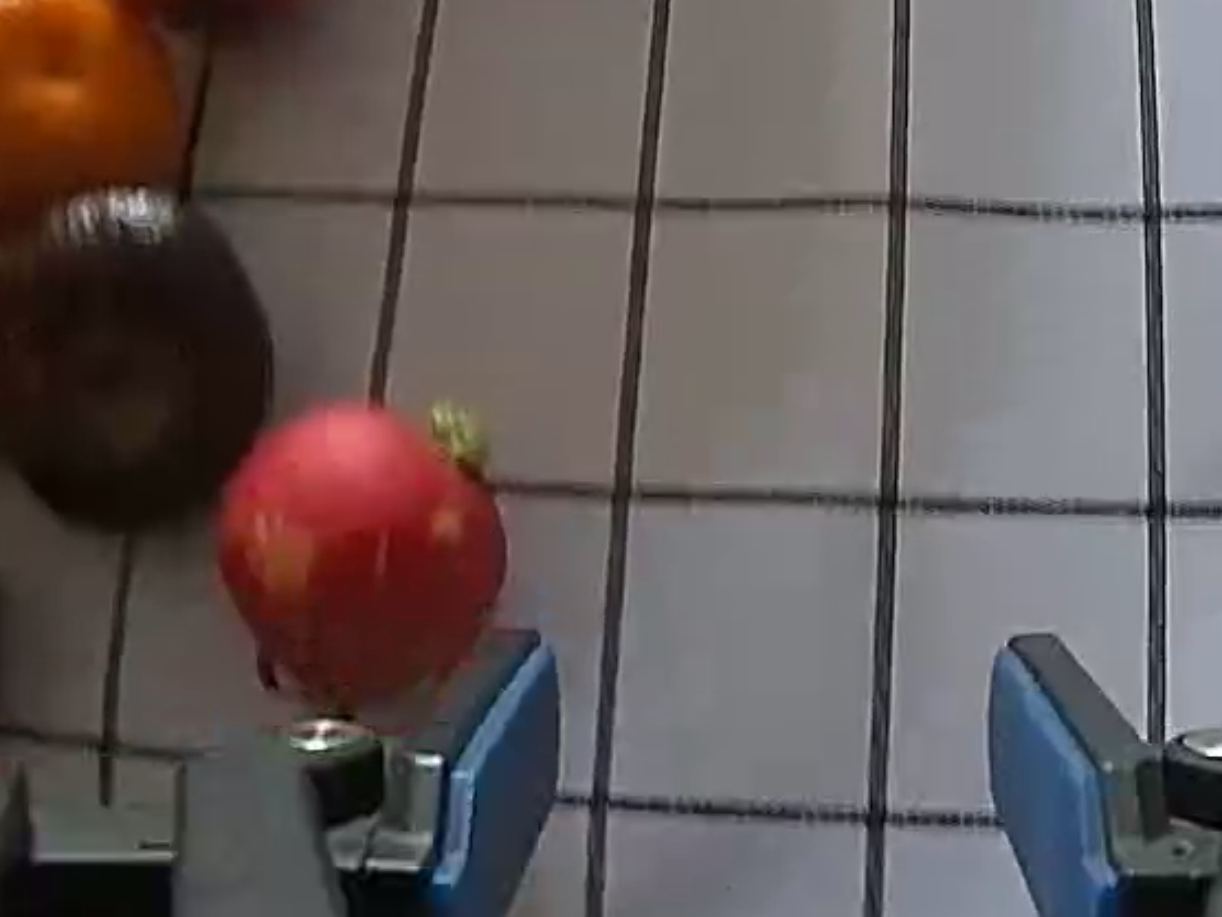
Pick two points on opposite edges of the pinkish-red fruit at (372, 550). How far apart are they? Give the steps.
Real size ≈ 3.4 cm
Edges: (238, 613), (491, 496)
Size in pixels = √((491 - 238)² + (613 - 496)²) = 279 px
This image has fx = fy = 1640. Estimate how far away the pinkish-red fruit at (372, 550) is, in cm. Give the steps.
Depth = focal length · real size / size in pixels = 1640 · 3.4 / 279 = 20.0 cm
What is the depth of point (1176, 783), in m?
0.10
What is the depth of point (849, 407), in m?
0.22
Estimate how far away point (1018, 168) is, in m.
0.23
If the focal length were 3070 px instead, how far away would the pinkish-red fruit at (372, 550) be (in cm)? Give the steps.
Depth = focal length · real size / size in pixels = 3070 · 3.4 / 279 = 37.4 cm
